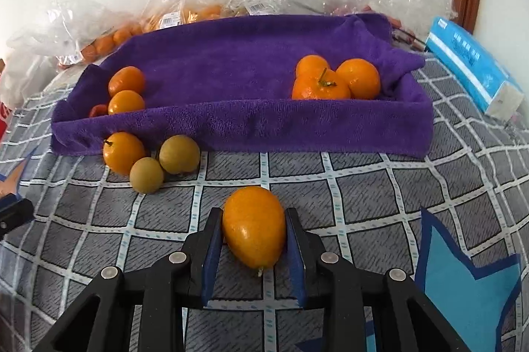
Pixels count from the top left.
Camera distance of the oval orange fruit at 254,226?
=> The camera is separated from the oval orange fruit at 254,226 by 93 millimetres.
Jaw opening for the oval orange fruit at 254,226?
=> The estimated width of the oval orange fruit at 254,226 is 28 millimetres.
